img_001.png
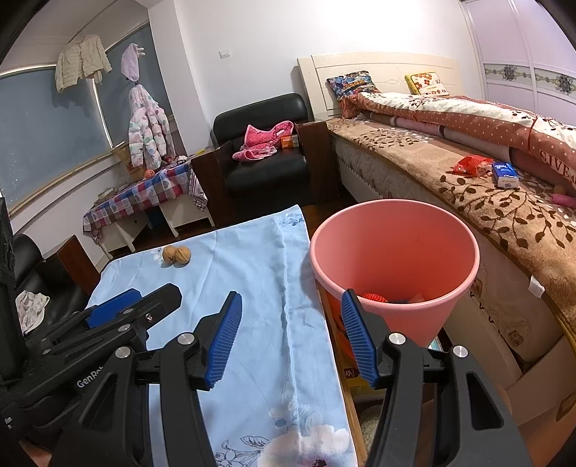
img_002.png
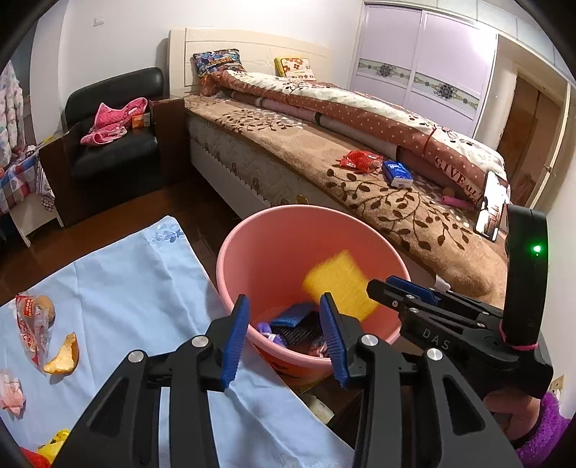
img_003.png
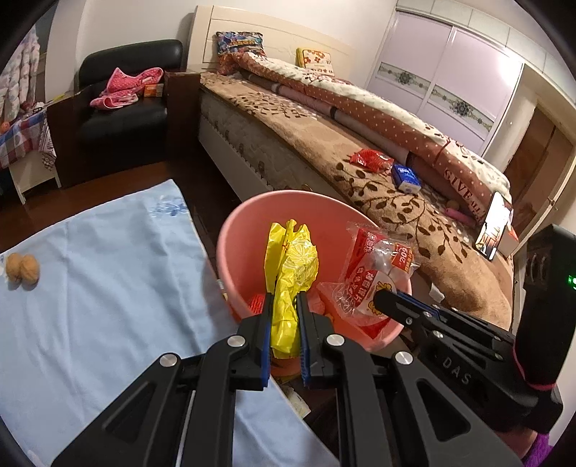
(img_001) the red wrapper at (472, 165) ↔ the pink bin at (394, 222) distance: 0.27 meters
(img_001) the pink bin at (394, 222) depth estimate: 0.35 meters
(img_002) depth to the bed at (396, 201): 0.41 meters
